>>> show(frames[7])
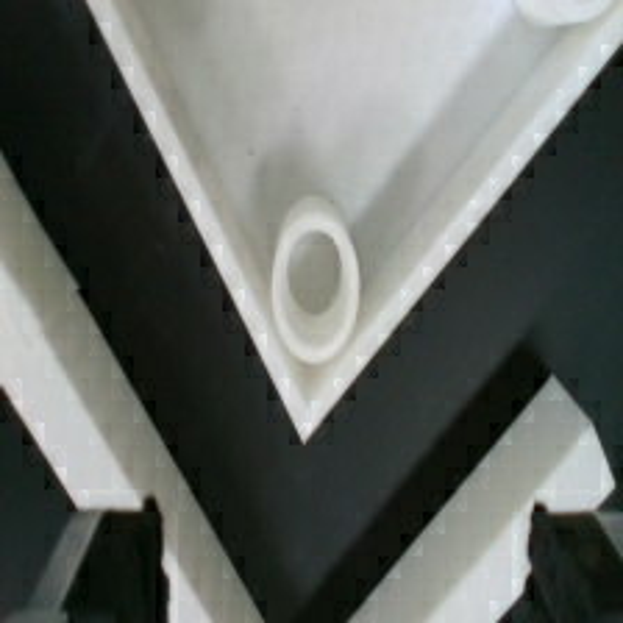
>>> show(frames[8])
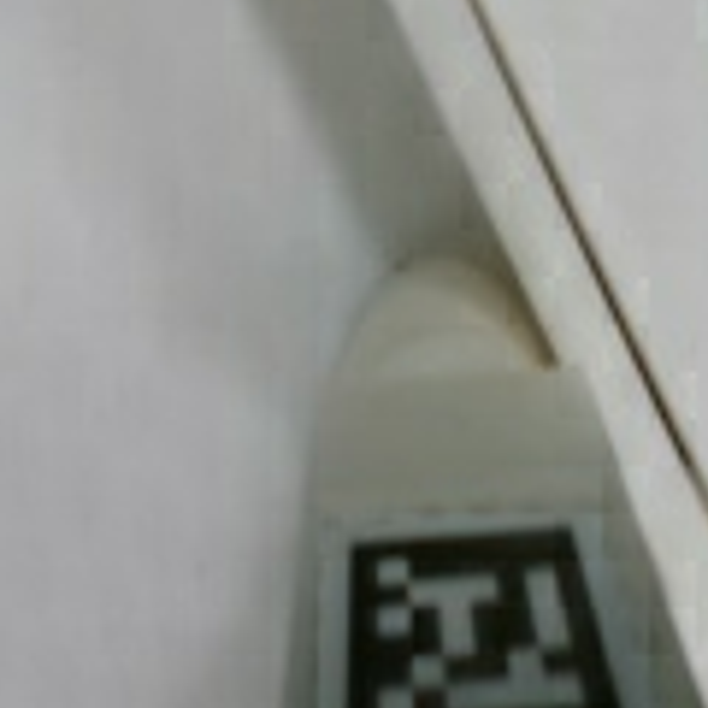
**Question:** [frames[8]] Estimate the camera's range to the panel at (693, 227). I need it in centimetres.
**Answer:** about 10.1 centimetres

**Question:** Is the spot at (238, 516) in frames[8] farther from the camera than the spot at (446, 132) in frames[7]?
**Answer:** nope

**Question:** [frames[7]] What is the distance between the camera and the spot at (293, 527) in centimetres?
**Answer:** about 20.2 centimetres

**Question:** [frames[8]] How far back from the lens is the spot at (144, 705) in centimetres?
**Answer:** about 14.2 centimetres

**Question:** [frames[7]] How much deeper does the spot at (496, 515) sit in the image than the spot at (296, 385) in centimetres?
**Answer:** about 3.3 centimetres

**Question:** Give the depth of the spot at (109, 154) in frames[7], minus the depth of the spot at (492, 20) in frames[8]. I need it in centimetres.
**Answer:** 6.8 centimetres

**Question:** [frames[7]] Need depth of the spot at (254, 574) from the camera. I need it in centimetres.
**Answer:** about 20.5 centimetres

